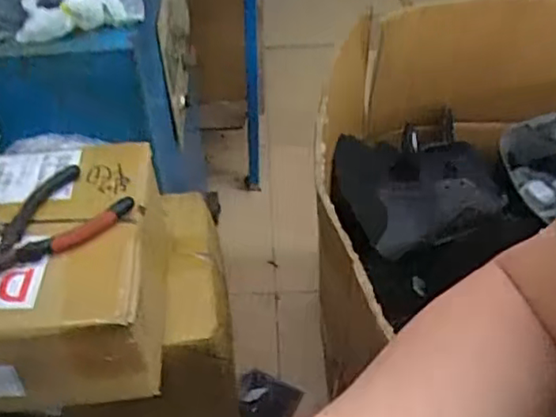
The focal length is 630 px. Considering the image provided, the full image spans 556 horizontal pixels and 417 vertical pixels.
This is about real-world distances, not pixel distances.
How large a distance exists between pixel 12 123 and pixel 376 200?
500mm

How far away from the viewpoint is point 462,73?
111.1 cm

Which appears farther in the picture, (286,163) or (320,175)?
(286,163)

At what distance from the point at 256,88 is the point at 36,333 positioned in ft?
3.252

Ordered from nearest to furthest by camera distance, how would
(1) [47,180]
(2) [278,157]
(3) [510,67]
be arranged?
(1) [47,180] → (3) [510,67] → (2) [278,157]

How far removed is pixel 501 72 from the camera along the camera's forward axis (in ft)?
3.614

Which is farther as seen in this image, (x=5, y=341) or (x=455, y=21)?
(x=455, y=21)

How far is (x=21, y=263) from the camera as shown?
0.527 meters

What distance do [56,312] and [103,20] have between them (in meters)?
0.332

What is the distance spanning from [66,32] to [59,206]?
21.0 centimetres

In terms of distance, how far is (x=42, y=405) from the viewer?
0.566 m

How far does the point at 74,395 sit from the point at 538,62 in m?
0.910

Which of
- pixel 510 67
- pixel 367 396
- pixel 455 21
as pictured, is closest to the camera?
pixel 367 396

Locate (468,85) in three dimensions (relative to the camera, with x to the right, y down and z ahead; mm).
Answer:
(337, -219, 1141)

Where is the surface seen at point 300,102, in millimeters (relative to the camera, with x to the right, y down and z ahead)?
(53, -247, 1469)

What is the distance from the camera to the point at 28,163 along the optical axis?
2.071ft

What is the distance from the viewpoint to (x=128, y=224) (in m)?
0.567

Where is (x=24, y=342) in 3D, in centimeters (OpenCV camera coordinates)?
(-20.2, 10.7, 49.4)

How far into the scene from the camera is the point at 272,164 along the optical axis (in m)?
1.572

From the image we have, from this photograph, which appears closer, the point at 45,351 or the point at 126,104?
the point at 45,351

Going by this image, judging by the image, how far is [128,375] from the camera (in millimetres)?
549

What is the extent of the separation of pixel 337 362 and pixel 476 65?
0.588 metres

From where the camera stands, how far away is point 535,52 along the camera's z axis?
41.62 inches
